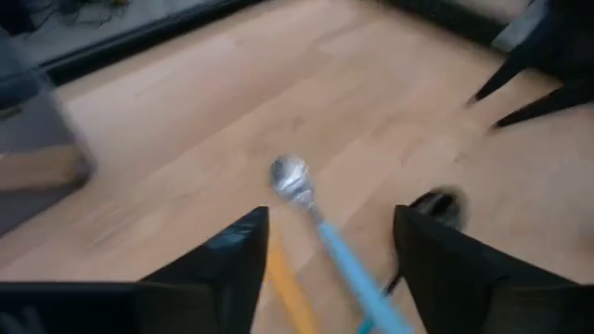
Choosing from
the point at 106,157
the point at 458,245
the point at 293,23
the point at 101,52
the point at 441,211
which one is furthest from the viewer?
the point at 293,23

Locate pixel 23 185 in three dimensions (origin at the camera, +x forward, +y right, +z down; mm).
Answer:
(199, -184, 10)

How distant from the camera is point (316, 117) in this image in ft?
0.983

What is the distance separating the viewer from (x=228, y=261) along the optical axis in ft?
0.216

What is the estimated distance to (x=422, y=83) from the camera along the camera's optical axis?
341 millimetres

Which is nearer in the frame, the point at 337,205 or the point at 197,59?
the point at 337,205

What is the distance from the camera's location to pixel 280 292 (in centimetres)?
19.4

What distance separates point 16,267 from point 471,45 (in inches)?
20.24

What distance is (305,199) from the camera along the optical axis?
0.783 ft

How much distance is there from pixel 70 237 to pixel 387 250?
22.7 centimetres

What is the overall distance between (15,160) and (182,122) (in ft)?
0.417

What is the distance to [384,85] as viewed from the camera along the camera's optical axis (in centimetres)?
33.7

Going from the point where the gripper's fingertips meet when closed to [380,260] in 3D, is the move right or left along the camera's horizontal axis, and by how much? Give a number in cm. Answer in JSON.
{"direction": "right", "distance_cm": 4.8}

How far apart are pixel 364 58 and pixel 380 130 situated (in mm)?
122

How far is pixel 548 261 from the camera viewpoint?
0.720ft

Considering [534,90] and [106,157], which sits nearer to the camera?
[106,157]

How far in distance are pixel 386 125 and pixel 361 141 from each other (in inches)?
1.39

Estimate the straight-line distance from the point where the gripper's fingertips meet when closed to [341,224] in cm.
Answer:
12.4

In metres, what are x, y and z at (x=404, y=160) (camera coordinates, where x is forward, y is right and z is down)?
(0.271, 0.095, -0.008)

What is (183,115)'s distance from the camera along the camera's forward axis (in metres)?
0.292

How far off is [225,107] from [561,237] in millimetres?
310

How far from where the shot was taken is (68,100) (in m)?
0.295

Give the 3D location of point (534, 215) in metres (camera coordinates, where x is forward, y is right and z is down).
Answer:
(0.242, 0.191, 0.037)

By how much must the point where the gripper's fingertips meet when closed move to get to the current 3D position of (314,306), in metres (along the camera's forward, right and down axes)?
(0.082, -0.001, 0.069)

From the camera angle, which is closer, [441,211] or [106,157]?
[441,211]

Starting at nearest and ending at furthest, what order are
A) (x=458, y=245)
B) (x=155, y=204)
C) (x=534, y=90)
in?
(x=458, y=245) < (x=155, y=204) < (x=534, y=90)

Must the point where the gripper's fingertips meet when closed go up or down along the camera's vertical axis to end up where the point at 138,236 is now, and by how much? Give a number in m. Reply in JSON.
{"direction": "down", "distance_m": 0.029}
